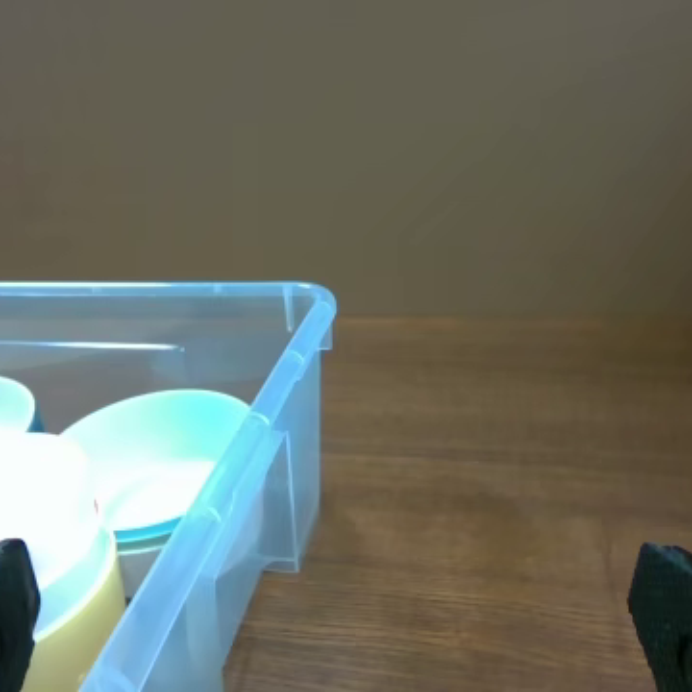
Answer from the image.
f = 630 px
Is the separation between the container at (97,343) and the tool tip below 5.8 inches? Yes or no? no
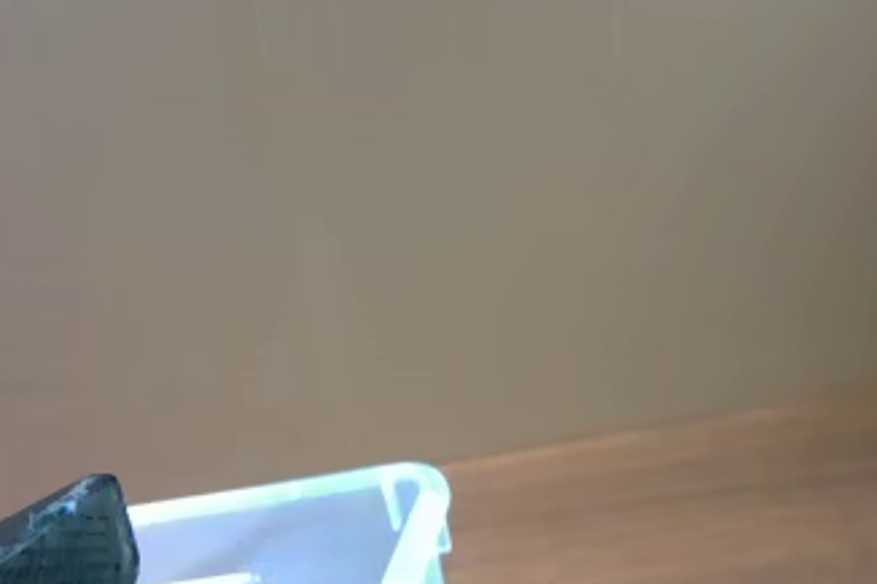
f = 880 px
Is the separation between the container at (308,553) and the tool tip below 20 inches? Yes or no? yes
